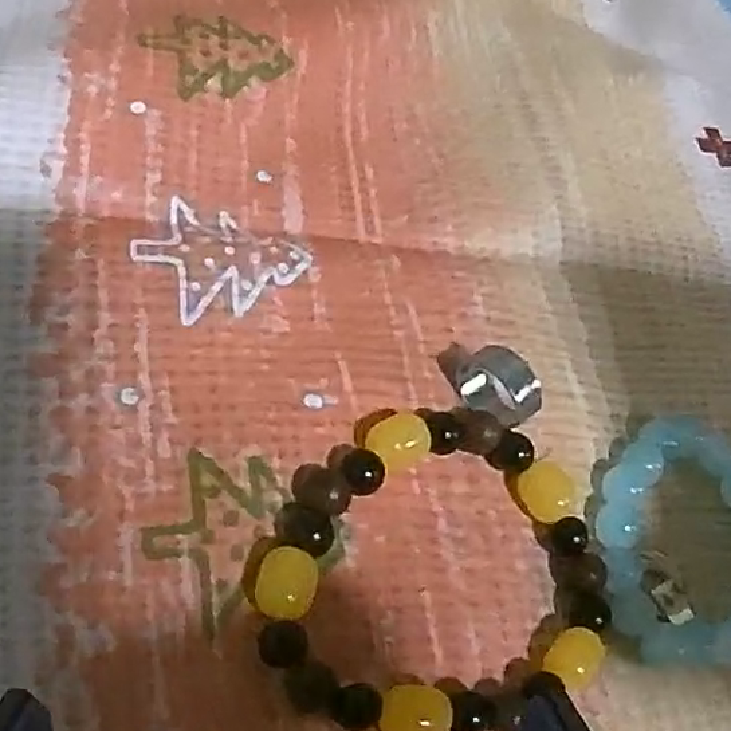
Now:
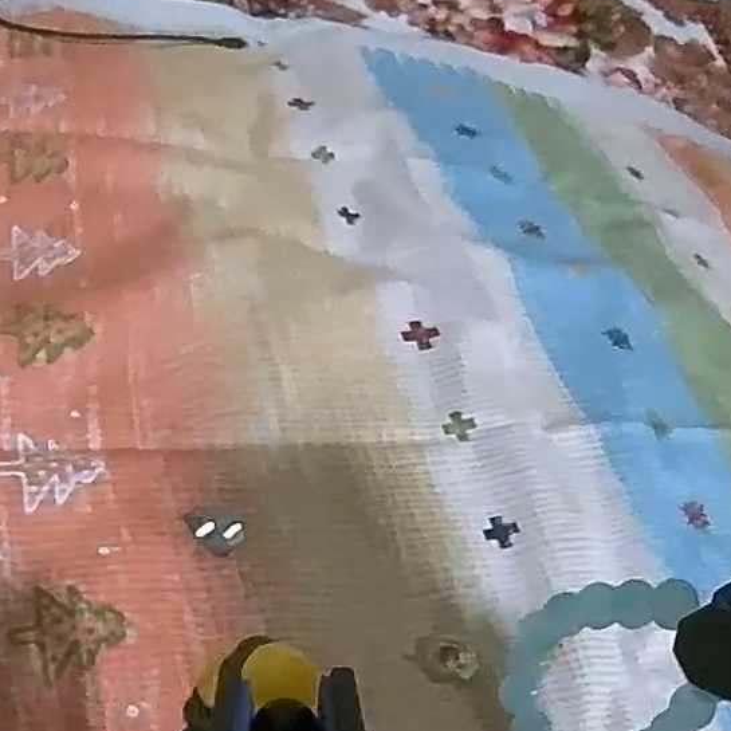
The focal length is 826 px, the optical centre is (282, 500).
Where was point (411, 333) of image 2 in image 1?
[708, 142]
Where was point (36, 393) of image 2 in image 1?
[203, 139]
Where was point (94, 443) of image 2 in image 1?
[293, 224]
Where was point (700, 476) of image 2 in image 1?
out of view
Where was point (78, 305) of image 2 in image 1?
[268, 25]
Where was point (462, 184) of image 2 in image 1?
out of view
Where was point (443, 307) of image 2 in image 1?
out of view
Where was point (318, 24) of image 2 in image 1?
out of view
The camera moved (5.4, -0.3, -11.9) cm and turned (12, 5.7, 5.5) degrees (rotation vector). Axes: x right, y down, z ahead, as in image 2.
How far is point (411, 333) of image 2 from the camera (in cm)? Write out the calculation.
Same point in image 1: (708, 142)
Lens distortion: too large to triangulate
Depth by eye ≈ 41.6 cm
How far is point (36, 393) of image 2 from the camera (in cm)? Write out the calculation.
Same point in image 1: (203, 139)
Lens distortion: too large to triangulate
Depth by eye ≈ 32.8 cm
